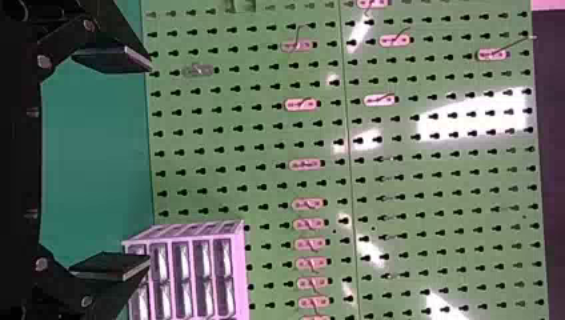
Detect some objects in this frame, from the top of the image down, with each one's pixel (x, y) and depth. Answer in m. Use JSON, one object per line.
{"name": "pink pegboard hook", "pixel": [400, 39], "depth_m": 0.724}
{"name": "pink pegboard hook", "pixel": [493, 54], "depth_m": 0.726}
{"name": "pink pegboard hook", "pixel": [385, 99], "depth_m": 0.723}
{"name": "pink pegboard hook", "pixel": [301, 104], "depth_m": 0.717}
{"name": "green pegboard", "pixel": [371, 163], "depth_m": 0.723}
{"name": "pink pegboard hook", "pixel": [299, 164], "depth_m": 0.718}
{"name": "pink pegboard hook", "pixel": [301, 203], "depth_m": 0.718}
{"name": "pink pegboard hook", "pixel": [312, 223], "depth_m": 0.719}
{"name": "pink pegboard hook", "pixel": [315, 244], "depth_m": 0.720}
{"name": "pink pegboard hook", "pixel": [315, 263], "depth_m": 0.719}
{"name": "pink pegboard hook", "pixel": [303, 283], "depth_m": 0.719}
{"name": "pink pegboard hook", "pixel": [319, 302], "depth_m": 0.720}

